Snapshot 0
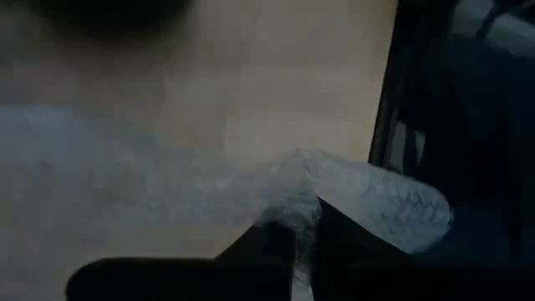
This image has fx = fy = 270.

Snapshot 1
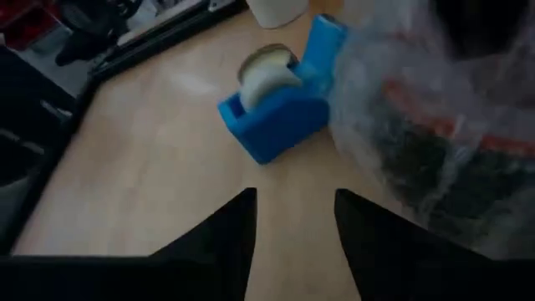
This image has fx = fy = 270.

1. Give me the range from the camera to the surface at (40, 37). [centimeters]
307.8
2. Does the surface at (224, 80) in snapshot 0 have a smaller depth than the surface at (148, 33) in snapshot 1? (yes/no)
yes
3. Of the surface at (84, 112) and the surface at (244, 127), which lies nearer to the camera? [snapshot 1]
surface at (244, 127)
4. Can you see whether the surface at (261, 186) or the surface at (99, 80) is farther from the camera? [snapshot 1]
surface at (99, 80)
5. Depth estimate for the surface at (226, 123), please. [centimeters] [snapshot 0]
17.8
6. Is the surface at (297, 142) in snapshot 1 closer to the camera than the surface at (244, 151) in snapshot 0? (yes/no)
no
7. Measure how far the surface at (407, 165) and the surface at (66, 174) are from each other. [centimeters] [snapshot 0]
22.9
